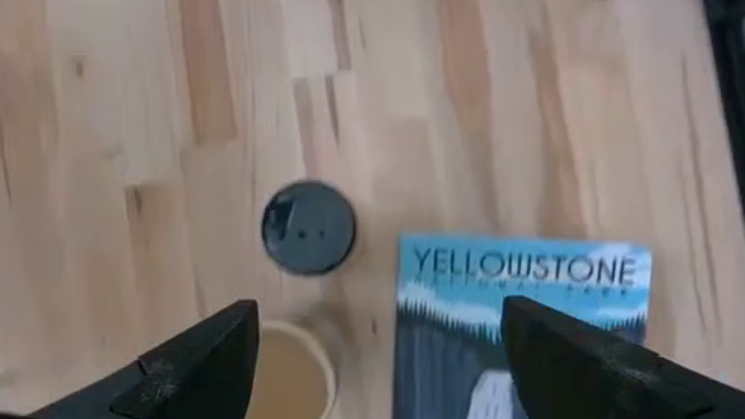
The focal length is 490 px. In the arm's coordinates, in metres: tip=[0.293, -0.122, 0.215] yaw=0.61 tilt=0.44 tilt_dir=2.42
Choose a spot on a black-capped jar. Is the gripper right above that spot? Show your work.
Black-capped jar: pixel (308, 229)
Going straight down, the gripper lands at: (391, 287)
Offset right in the picture ≈ -0.037 m
Offset up in the picture ≈ 0.029 m
Picture right, in the arm's axes = (cos(yaw), sin(yaw)) = (cos(0.61), sin(0.61)) = (0.820, 0.573)
Picture up, in the arm's axes = (-sin(yaw), cos(yaw)) = (-0.573, 0.820)
Move = offset right × picture right + offset up × picture up = -0.037 × (0.820, 0.573) + 0.029 × (-0.573, 0.820) = (-0.047, 0.003) m
New position = tip + move = (0.293, -0.122) + (-0.047, 0.003) = (0.246, -0.119) m
Distance to move = √((-0.047)² + 0.003²) = 0.047 m
Lined up (within 0.02 m)? 0.047 ≥ 0.02, so no
